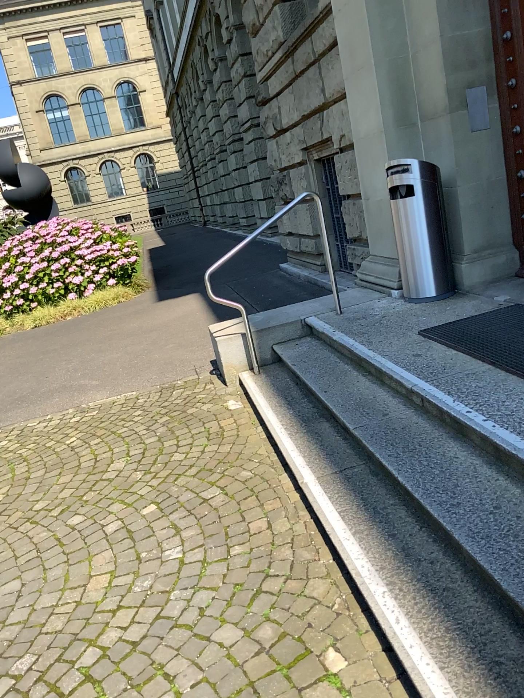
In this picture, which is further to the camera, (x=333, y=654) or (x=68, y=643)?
(x=68, y=643)

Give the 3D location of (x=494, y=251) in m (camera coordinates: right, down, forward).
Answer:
(1.74, -0.68, 4.33)

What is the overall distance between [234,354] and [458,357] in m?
2.09

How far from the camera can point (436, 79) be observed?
4.19 metres

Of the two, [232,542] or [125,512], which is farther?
[125,512]

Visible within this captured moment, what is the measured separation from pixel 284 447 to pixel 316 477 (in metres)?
0.52

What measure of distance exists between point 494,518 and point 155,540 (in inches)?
61.5

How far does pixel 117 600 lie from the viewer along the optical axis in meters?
2.38

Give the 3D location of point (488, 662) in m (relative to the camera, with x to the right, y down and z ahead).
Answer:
(0.63, 0.89, 1.61)

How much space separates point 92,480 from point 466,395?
2226 millimetres

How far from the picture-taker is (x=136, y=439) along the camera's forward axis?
4031 millimetres

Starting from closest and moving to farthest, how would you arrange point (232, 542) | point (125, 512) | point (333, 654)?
1. point (333, 654)
2. point (232, 542)
3. point (125, 512)

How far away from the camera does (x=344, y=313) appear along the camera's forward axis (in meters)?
4.54

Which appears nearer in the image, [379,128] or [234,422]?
[234,422]

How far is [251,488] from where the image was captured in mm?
3057

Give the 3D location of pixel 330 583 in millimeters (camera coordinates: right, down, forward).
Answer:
(262, 914, 2188)

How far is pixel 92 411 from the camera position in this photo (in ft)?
15.7

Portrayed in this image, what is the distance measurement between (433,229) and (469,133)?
0.72 m

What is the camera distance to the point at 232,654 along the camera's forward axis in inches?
78.3

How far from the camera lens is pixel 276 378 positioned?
167 inches

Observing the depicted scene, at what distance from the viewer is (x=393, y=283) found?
16.0ft

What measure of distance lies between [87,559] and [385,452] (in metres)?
1.48

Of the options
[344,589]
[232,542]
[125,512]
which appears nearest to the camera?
[344,589]
